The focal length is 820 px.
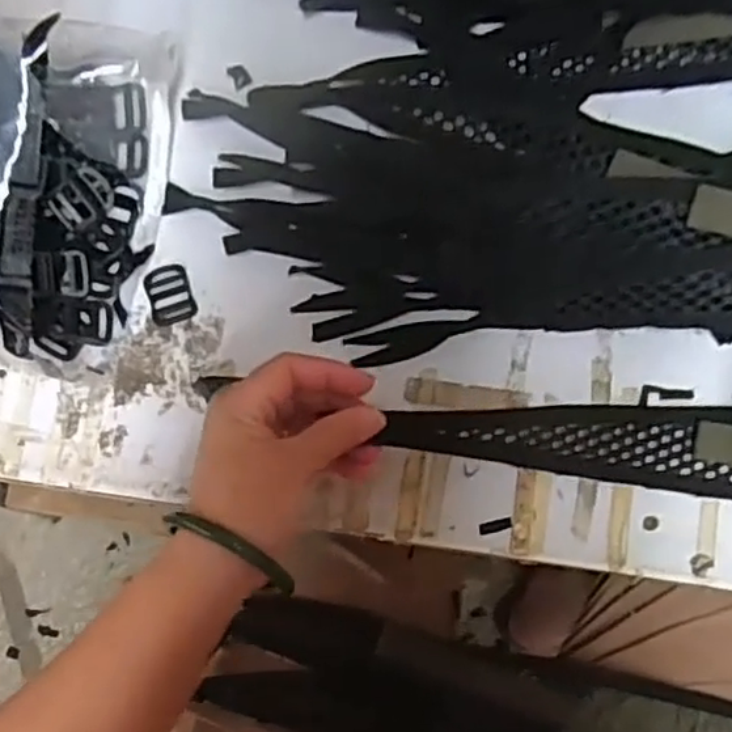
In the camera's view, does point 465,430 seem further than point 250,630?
No

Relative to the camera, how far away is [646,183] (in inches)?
17.90

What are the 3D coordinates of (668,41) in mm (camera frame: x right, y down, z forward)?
(165, -171, 503)

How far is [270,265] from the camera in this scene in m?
0.488

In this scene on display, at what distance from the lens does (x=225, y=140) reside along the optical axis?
0.508m

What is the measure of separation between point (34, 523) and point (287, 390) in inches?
37.34

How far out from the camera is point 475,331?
1.580 ft

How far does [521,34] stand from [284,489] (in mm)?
307

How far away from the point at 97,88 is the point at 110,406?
18.2cm

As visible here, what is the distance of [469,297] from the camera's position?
0.470m

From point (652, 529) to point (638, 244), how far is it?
151 millimetres

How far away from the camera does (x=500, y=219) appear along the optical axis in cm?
47.5

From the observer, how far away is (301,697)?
48.1 centimetres

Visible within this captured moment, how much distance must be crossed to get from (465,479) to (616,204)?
162 mm

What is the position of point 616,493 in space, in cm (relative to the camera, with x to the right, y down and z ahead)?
(13.7, 7.3, 45.2)

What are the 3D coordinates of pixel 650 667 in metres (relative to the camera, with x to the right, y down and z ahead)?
(0.187, 0.200, 0.521)

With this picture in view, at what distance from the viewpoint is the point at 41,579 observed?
1184 millimetres

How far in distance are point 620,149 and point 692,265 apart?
0.237 feet

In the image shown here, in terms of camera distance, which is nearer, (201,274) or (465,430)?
(465,430)

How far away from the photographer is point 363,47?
523 millimetres
